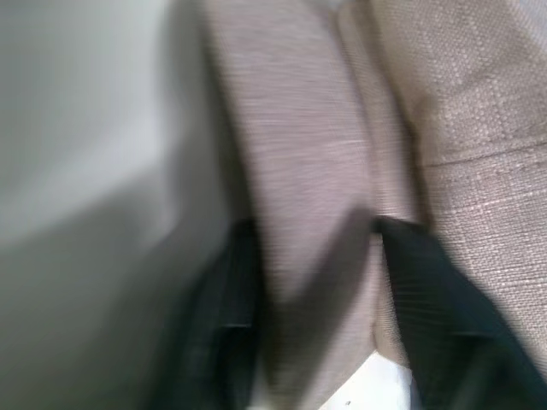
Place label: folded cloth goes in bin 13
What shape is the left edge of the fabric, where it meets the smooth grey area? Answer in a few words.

A gently curved line

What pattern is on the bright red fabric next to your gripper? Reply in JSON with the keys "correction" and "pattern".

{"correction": "the fabric is greyish-brown, not bright red", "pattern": "plain, with a visible woven texture on the right"}

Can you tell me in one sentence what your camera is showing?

It's a blurry close-up of greyish-brown fabric, with two dark gripper fingers reaching in from the bottom and a smooth pale grey area on the left.

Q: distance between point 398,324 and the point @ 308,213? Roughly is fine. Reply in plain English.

The Euclidean distance from point 398,324 to the point @ 308,213 measures 3 cm.

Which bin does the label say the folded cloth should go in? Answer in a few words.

Bin 13

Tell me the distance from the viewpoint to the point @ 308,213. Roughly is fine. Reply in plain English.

The point @ 308,213 sits 8 cm from the camera.

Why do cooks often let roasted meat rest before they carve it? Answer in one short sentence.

Resting helps the meat keep more of its juices when it's cut.

